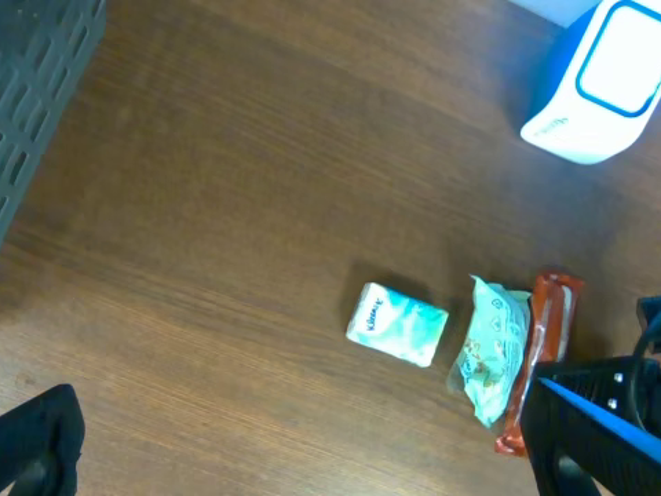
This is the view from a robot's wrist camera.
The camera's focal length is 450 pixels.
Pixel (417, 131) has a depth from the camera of 44.6 cm.
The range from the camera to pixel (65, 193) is 37.2 cm.
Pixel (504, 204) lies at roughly 45.6 cm from the camera.
